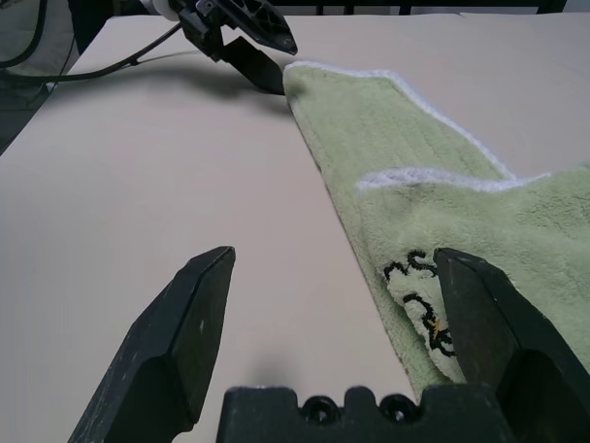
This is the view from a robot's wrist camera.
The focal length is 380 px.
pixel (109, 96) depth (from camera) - 34.0 centimetres.
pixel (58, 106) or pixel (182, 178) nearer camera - Pixel (182, 178).
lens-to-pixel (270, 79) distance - 36.9 centimetres.
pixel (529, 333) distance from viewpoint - 7.8 centimetres.
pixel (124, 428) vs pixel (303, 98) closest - Pixel (124, 428).
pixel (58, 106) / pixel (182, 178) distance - 15.7 centimetres.
